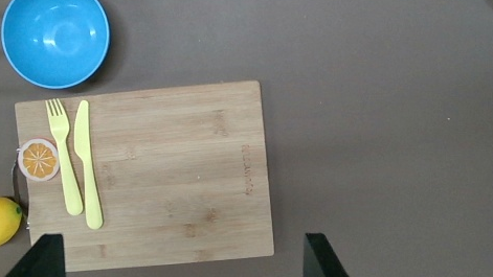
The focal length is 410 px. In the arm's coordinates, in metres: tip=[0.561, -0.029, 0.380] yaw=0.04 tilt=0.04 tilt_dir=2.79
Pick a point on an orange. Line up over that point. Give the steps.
Orange: at (38, 155)
Going straight down, the gripper lands at: (213, 115)
Offset right in the image: about -0.234 m
Offset up in the image: about -0.048 m
Image right, in the arm's axes = (cos(yaw), sin(yaw)) = (cos(0.04), sin(0.04)) = (0.999, 0.040)
Image up, in the arm's axes = (-sin(yaw), cos(yaw)) = (-0.040, 0.999)
Move = offset right * image right + offset up * image up = -0.234 * (0.999, 0.040) + (-0.048) * (-0.040, 0.999) = (-0.232, -0.057) m
Goal = tip + move = (0.561, -0.029) + (-0.232, -0.057) = (0.329, -0.086) m
Length of the move = sqrt((-0.232)^2 + (-0.057)^2) = 0.239 m
Already lined up (within 0.02 m)? 0.239 >= 0.02, so no
